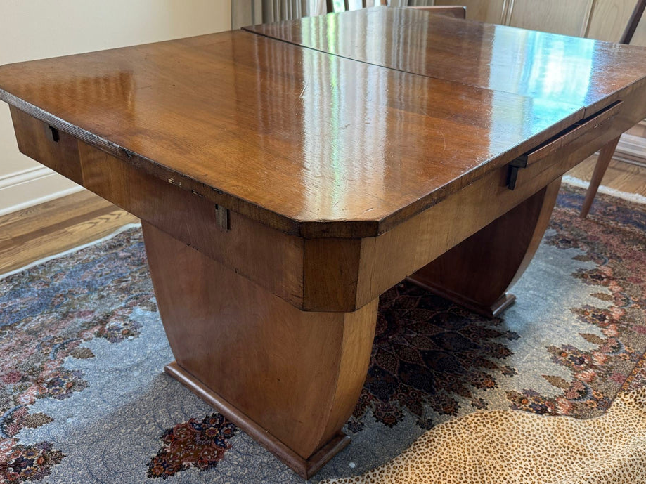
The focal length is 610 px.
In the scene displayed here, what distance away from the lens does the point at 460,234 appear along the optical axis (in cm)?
103

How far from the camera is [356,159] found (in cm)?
95

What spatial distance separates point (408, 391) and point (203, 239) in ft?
2.64

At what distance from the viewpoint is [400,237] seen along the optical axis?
878mm

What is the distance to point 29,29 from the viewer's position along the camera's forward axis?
2216 mm

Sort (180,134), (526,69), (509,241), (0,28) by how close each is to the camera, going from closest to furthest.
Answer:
(180,134)
(526,69)
(509,241)
(0,28)

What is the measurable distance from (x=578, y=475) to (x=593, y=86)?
86 cm

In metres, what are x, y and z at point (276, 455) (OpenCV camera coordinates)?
(-0.10, 0.47, 1.34)

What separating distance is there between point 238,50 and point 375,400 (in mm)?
955

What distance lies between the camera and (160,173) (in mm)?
910

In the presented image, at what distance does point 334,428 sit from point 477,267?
0.79m

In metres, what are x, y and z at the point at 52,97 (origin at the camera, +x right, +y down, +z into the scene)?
(-0.51, -0.27, 1.14)

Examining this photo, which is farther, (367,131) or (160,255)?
(160,255)

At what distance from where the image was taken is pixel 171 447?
1.36 metres

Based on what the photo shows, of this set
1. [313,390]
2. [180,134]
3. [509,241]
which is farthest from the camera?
[509,241]

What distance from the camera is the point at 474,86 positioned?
1334 millimetres

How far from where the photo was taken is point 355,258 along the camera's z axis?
812 mm

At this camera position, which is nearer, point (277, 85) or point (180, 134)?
point (180, 134)

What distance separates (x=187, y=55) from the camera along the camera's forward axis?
4.84 feet

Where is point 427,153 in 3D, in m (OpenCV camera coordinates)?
(0.17, -0.14, 0.98)

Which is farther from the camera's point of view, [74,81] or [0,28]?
[0,28]

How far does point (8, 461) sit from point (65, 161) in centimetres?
67

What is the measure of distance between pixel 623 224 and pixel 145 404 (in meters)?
1.97
